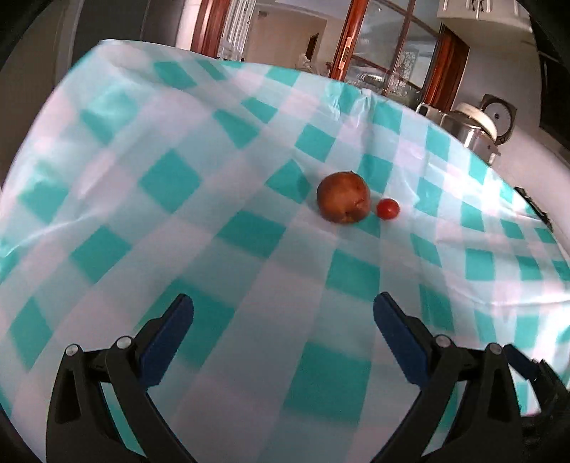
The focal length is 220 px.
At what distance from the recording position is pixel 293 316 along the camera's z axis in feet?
0.538

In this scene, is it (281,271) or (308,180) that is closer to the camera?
(281,271)

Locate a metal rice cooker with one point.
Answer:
(477, 128)

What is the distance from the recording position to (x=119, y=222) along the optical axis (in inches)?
7.19

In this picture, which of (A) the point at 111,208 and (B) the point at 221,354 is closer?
(B) the point at 221,354

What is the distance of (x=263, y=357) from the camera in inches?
5.27

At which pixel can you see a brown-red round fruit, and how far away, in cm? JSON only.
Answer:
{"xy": [343, 202], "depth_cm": 23.7}

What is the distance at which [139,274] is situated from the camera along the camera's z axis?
0.501 feet

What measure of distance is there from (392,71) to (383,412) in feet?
5.304

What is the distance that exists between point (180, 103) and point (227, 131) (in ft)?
0.218

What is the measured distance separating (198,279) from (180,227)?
2.59 inches

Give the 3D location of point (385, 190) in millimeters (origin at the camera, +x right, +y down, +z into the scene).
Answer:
(172, -77, 341)

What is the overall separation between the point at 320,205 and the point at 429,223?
222 millimetres

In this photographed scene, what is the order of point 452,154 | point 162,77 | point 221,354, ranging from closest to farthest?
point 221,354 < point 162,77 < point 452,154

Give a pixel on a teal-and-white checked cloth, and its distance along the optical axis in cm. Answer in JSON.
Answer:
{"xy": [249, 271], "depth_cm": 18.7}

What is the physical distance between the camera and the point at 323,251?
0.228m

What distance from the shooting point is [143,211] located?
20.0 centimetres

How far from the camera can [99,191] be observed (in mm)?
167

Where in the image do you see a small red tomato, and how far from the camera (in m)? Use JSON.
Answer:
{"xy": [387, 208], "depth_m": 0.300}

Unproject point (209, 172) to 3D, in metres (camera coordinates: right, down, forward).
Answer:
(-0.088, -0.073, 0.240)

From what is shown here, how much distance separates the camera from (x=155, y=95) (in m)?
0.169
